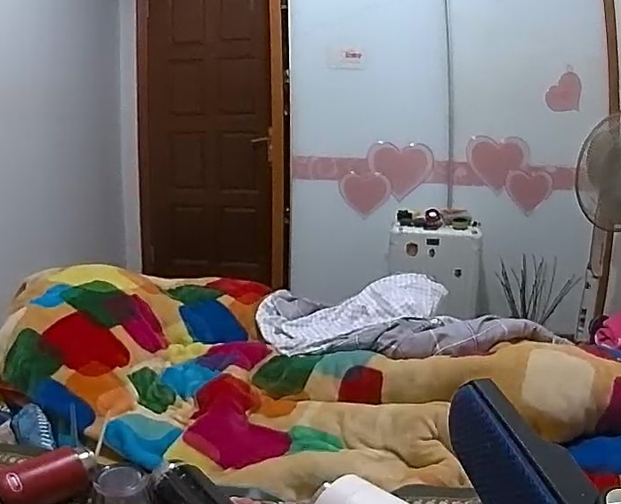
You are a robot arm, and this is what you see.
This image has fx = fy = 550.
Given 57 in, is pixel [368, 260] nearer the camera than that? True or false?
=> False
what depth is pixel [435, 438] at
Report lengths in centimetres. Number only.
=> 82.0
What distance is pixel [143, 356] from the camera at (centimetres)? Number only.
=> 106.6
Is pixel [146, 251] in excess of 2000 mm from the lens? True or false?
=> True
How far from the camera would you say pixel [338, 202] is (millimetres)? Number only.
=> 2415
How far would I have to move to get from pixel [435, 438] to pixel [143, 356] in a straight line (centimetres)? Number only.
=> 59.5
